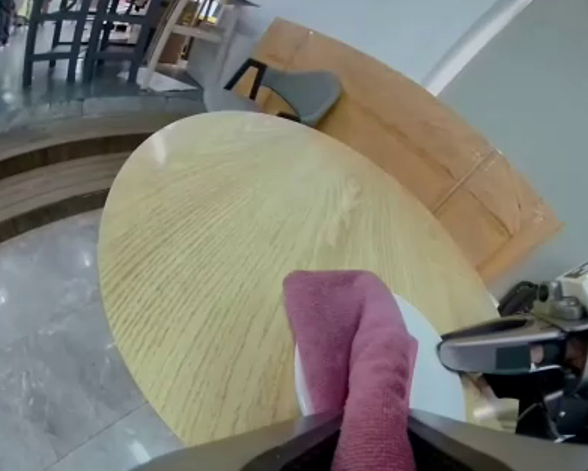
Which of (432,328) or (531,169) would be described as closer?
(432,328)

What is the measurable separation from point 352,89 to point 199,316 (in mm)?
1273

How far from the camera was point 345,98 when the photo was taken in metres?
1.111

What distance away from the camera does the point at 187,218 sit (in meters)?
0.173

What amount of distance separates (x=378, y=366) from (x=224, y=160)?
0.792 ft

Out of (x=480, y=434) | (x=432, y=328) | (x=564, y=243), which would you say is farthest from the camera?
(x=564, y=243)

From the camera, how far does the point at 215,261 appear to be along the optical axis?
156 millimetres

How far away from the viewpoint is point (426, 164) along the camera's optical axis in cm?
87.2

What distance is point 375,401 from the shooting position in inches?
2.59

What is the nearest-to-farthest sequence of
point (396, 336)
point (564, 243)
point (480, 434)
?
point (480, 434) → point (396, 336) → point (564, 243)

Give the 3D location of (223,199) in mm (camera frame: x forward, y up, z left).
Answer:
(205, 31, 60)

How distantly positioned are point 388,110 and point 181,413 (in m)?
1.196

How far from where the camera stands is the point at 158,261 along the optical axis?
138mm

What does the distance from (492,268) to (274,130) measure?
3.085ft

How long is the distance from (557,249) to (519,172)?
18.53 inches

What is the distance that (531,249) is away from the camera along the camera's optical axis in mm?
580

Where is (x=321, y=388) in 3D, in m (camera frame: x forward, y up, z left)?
(0.100, -0.079, -0.010)

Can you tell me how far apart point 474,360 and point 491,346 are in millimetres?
18

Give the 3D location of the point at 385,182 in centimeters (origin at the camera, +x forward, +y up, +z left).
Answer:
(46.7, 12.0, -18.9)

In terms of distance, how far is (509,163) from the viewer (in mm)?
635

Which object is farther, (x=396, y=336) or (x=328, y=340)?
(x=328, y=340)

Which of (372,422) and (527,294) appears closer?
(372,422)

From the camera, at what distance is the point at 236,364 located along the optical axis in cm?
10.7
